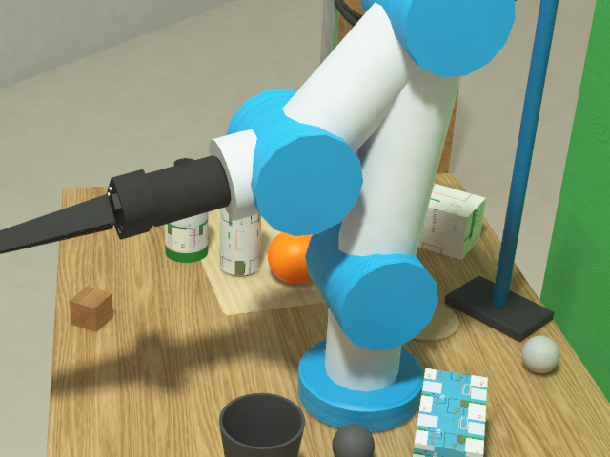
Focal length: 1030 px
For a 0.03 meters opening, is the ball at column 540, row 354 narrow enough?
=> No.
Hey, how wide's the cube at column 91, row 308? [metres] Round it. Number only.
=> 0.06
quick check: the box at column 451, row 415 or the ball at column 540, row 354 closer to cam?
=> box
